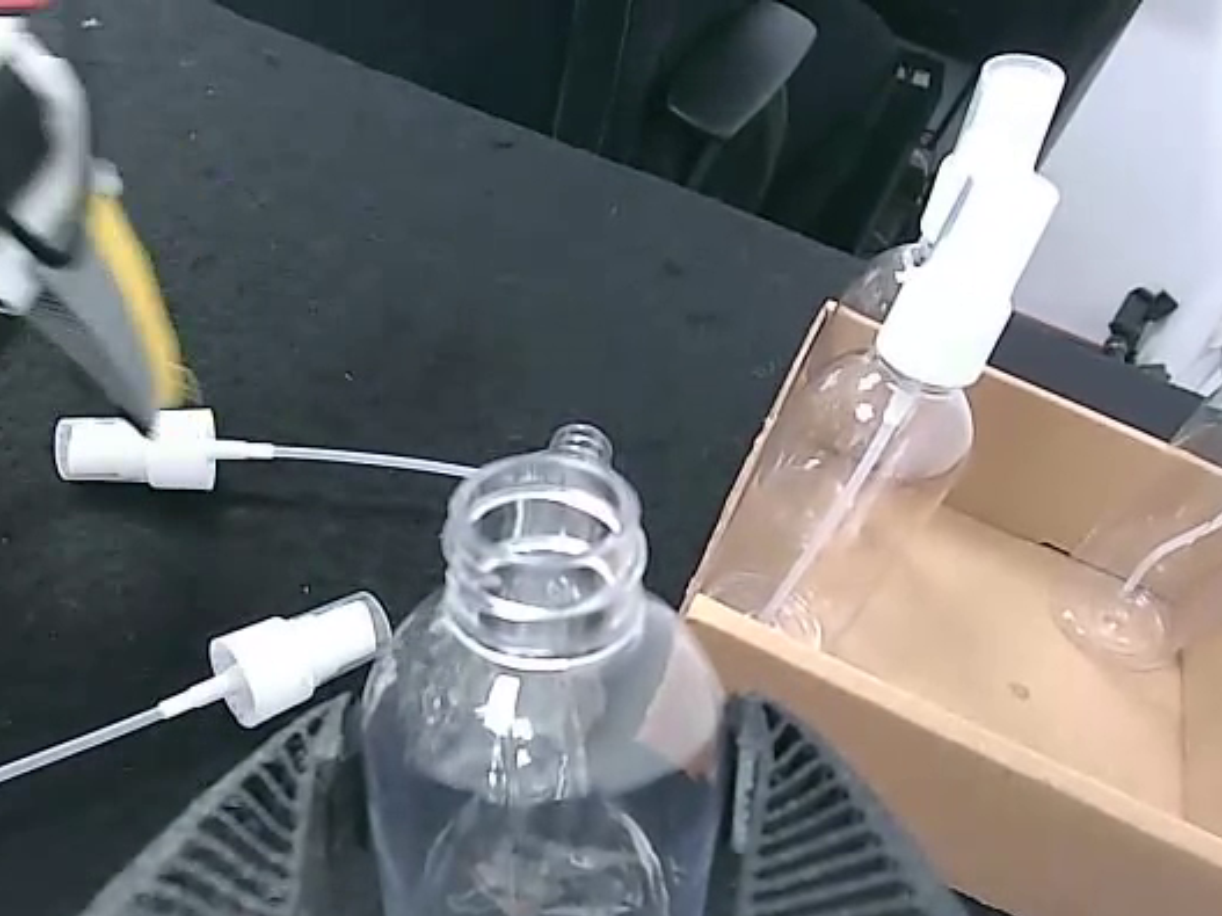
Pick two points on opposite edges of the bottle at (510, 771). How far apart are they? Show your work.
Physical span: about 3.7 cm
Endpoints: (368, 775), (718, 767)
Span in pixels = sqrt((718 - 368)^2 + (775 - 767)^2) = 350 px
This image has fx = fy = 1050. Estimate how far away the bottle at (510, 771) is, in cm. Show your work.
Distance from the camera = focal length * physical span / span in pixels = 1050 * 3.7 / 350 = 11.1 cm
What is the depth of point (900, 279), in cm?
26.8
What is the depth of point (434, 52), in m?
0.85
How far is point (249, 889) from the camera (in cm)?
9.7
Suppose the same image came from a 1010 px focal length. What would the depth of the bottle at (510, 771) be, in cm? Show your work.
Distance from the camera = focal length * physical span / span in pixels = 1010 * 3.7 / 350 = 10.7 cm
